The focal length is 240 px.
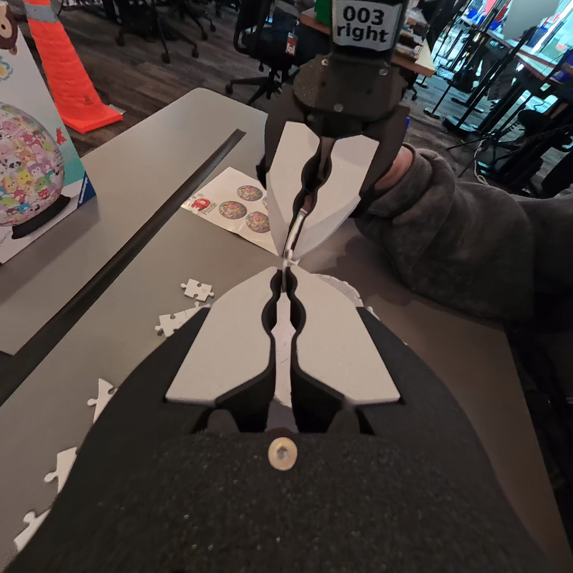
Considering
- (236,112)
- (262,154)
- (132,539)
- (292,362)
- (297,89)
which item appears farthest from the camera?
(236,112)

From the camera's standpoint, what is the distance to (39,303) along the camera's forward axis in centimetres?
25.9

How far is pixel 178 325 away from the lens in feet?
0.915

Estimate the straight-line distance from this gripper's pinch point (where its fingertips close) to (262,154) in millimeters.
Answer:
473

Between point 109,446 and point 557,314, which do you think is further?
point 557,314

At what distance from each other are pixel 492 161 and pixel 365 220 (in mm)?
3236

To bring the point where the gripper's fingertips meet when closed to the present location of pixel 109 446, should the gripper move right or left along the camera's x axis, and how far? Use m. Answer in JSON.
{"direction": "left", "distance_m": 0.038}

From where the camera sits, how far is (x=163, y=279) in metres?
0.308

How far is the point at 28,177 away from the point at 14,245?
7.8 centimetres

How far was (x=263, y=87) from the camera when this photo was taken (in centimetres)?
203.9

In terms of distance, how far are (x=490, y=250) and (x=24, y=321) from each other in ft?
1.793

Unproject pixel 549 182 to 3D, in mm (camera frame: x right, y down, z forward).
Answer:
(2380, -942, 2178)

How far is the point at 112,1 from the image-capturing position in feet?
7.305

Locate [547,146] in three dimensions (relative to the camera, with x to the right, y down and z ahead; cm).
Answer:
(238.0, -127.6, 219.0)

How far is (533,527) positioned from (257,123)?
811mm

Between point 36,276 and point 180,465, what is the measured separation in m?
0.351

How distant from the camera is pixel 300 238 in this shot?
143 millimetres

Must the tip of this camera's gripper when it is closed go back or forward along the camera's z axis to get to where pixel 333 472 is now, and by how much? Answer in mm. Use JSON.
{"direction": "back", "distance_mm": 97}

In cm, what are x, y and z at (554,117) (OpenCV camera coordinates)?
(233.8, -148.0, 210.1)

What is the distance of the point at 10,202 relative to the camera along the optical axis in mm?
257

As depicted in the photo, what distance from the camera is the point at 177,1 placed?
2.693 meters

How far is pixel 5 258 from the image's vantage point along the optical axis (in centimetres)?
27.1

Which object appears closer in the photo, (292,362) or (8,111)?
(292,362)

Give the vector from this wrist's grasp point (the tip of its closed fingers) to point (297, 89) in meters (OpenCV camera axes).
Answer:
(0.009, -0.125, 0.021)

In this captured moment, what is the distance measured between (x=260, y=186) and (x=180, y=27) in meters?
3.652

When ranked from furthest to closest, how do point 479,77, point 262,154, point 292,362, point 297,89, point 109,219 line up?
point 479,77 > point 262,154 > point 109,219 > point 297,89 > point 292,362
